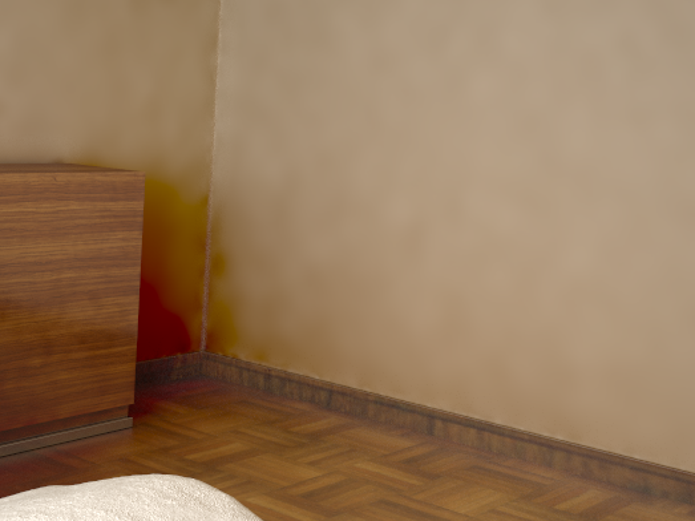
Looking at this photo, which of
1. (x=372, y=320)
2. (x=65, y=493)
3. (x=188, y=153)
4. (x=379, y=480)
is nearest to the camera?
(x=65, y=493)

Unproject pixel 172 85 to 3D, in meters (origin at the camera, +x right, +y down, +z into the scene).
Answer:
(-0.71, -0.71, 4.68)

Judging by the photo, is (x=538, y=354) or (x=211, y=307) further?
(x=211, y=307)

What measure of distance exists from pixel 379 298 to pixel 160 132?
1.11 meters

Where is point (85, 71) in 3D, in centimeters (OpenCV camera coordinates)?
(-99, -71, 432)

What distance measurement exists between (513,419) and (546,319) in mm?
371

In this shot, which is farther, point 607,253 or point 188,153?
point 188,153

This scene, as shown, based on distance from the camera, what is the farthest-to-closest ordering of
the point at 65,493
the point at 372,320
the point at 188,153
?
the point at 188,153 → the point at 372,320 → the point at 65,493

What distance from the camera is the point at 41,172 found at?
12.2 feet

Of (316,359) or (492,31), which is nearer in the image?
(492,31)

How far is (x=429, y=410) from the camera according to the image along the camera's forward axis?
4345mm

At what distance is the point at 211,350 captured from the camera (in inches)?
197

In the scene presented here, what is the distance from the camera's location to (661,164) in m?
3.75

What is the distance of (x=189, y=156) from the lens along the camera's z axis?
4816 millimetres

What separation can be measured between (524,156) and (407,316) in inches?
29.9

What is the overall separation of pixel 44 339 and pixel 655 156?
203cm

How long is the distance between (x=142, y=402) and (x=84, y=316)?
70 centimetres

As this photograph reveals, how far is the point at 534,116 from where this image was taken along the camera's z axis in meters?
4.00

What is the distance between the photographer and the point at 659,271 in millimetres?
3785

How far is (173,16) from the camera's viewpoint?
4.64 m

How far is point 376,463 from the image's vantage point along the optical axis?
156 inches

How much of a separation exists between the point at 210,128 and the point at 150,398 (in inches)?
44.9

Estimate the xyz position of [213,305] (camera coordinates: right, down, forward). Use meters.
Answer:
(-0.57, 0.19, 4.98)
